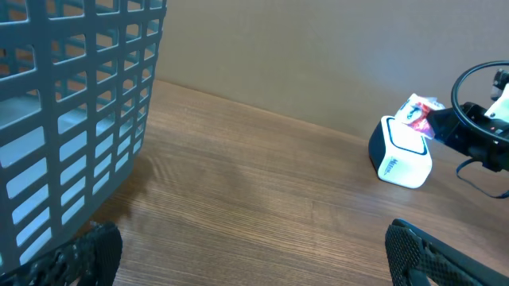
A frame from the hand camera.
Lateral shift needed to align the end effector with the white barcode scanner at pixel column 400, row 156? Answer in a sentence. Lining my fingers up with the white barcode scanner at pixel column 400, row 156 takes a sideways move of 0.256 meters to the right.
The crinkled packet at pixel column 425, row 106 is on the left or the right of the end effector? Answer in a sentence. The crinkled packet at pixel column 425, row 106 lies to the gripper's right.
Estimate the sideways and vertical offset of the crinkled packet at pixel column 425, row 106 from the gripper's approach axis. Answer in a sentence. In the gripper's own frame, pointing the fingers straight at the crinkled packet at pixel column 425, row 106 calls for a shift of 0.282 meters to the right and 0.061 meters down.
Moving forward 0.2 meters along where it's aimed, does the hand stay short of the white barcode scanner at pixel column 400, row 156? yes
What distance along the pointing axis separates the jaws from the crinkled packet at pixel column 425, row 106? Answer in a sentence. The approach-axis offset between the TCP and the crinkled packet at pixel column 425, row 106 is 0.341 meters.
